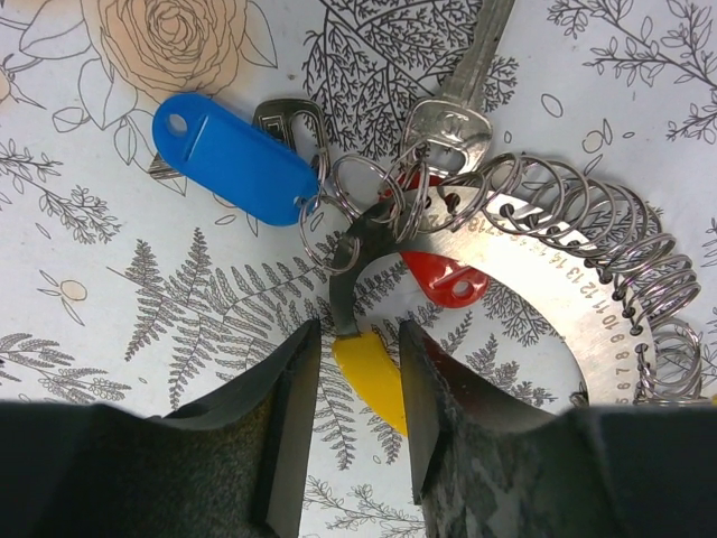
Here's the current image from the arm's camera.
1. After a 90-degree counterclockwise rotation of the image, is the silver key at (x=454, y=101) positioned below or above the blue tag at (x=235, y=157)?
above
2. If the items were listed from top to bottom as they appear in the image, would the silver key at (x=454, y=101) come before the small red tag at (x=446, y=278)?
yes
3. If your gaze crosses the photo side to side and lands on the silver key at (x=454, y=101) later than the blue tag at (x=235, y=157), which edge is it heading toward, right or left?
right
